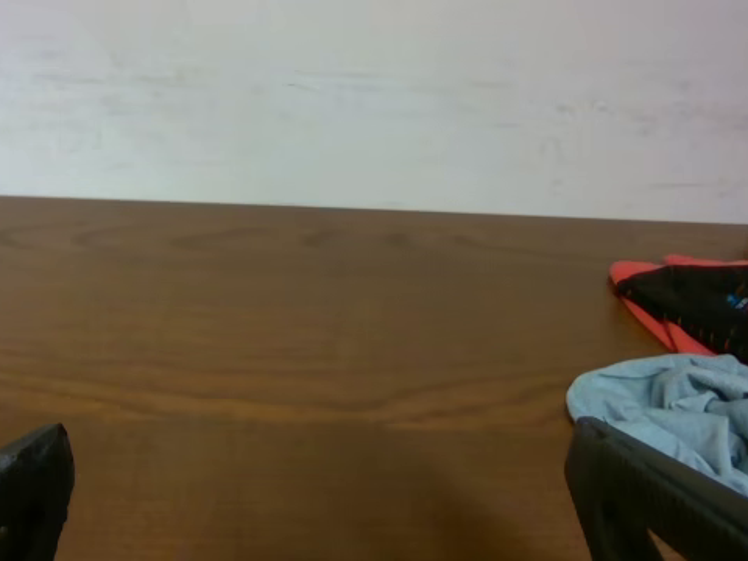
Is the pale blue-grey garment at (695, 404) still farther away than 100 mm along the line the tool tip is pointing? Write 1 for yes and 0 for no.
1
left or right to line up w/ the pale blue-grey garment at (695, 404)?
right
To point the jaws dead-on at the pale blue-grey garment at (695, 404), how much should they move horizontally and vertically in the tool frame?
right by 224 mm, down by 119 mm
